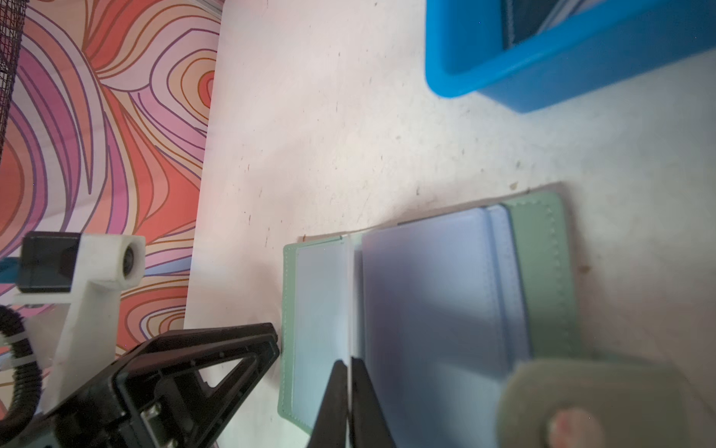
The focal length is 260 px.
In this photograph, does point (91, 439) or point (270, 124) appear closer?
point (91, 439)

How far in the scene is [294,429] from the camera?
168 mm

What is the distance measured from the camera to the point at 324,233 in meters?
0.167

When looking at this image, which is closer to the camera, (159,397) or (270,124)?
(159,397)

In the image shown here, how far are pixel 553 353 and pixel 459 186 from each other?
5.7 centimetres

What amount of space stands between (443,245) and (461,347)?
33 millimetres

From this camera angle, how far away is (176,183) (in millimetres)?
544

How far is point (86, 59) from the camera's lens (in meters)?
0.454

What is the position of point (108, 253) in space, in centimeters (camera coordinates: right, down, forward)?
(-14.8, 1.6, 14.4)

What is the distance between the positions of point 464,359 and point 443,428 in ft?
0.081

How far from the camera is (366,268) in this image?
0.406 feet

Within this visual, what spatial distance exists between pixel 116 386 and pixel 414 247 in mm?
158

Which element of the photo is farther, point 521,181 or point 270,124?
point 270,124

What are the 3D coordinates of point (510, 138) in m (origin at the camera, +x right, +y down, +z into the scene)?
(0.051, -0.027, 0.090)

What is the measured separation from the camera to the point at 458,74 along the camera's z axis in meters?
0.070

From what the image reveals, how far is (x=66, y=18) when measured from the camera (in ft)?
1.437

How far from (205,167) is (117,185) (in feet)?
0.557

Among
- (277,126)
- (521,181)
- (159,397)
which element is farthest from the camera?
(277,126)

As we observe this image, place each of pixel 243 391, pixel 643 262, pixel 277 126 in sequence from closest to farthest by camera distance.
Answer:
pixel 643 262, pixel 243 391, pixel 277 126

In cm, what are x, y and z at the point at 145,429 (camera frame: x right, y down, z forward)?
(-10.8, 9.8, 12.3)

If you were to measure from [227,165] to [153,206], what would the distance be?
0.898 ft

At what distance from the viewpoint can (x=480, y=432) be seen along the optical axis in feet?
0.269

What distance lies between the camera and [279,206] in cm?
22.4
